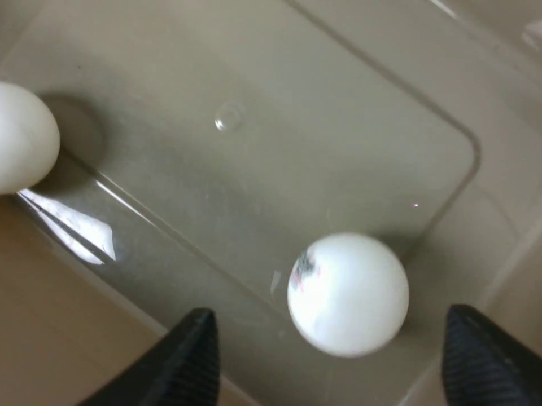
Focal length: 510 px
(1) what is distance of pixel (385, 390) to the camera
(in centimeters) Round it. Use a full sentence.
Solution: Pixel (385, 390) is at a depth of 19 centimeters.
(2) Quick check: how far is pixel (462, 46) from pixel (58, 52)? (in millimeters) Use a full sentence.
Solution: A string stretched from pixel (462, 46) to pixel (58, 52) would measure 154 millimeters.
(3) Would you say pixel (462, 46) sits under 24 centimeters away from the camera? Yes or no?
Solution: Yes
